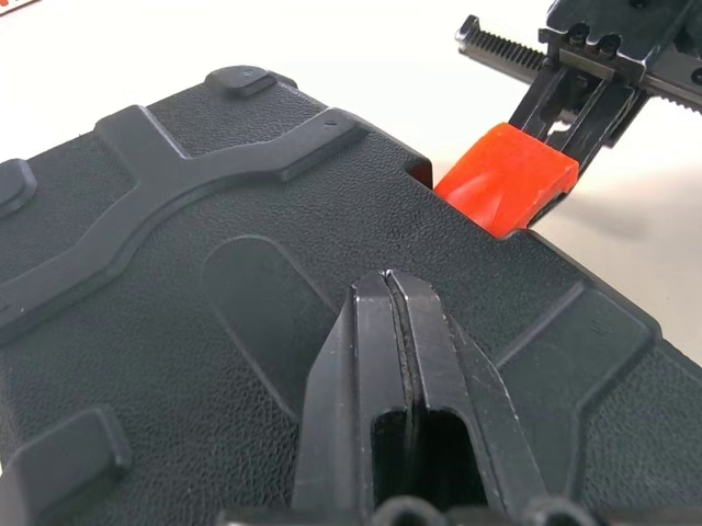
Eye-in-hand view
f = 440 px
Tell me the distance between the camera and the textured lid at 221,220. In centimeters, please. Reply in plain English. 12.8 centimeters, roughly.
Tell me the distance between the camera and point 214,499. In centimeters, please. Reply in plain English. 8.6 centimeters, roughly.
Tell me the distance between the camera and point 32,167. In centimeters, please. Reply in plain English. 15.6 centimeters, roughly.
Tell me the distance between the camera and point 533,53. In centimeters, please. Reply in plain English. 16.3 centimeters, roughly.
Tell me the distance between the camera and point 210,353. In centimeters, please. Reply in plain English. 10.4 centimeters, roughly.
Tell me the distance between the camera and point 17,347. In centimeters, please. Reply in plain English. 11.0 centimeters, roughly.
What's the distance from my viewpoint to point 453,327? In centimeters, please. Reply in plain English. Its depth is about 7.7 centimeters.
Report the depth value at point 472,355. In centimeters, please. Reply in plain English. Somewhere near 7.1 centimeters.
